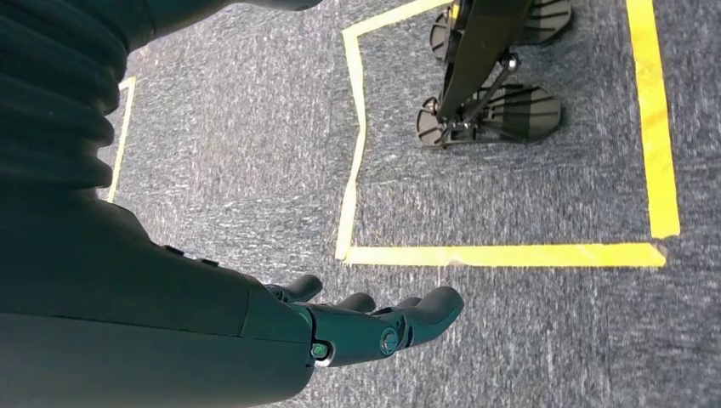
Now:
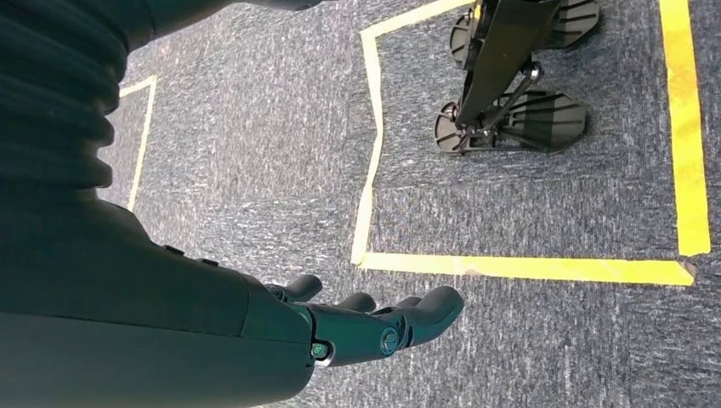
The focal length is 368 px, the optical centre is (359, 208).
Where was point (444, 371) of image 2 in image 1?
[430, 361]
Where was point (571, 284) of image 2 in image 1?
[551, 270]
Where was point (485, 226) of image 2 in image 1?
[468, 217]
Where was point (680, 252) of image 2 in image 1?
[652, 235]
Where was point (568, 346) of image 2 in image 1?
[550, 330]
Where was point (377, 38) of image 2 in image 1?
[358, 37]
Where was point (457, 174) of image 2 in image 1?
[439, 167]
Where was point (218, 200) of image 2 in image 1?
[199, 200]
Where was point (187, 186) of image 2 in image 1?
[167, 188]
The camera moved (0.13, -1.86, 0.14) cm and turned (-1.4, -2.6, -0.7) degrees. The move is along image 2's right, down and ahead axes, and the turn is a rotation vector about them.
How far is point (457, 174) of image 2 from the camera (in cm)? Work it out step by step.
Same point in image 1: (439, 167)
Lens distortion: small
Without the rotation = (439, 167) rotated by (1.4, 2.6, 0.7) degrees = (458, 158)
Shift in y = 158 − 174 = -16 px
Pixels from centre = 158 − 208 = -50 px
Depth = (focal length × move down − pixels from centre × move ahead) ÷ shift = (368 × (-1.86) − (-50) × 0.14) ÷ (-16) = (-684.48 − (-7)) ÷ (-16) = -677.48 ÷ (-16) = 42.3 cm
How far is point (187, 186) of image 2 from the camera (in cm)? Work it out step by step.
Same point in image 1: (167, 188)
Lens distortion: small
Without the rotation = (167, 188) rotated by (1.4, 2.6, 0.7) degrees = (188, 177)
Shift in y = 177 − 186 = -9 px, too small to triangulate
Depth ≈ 70.7 cm
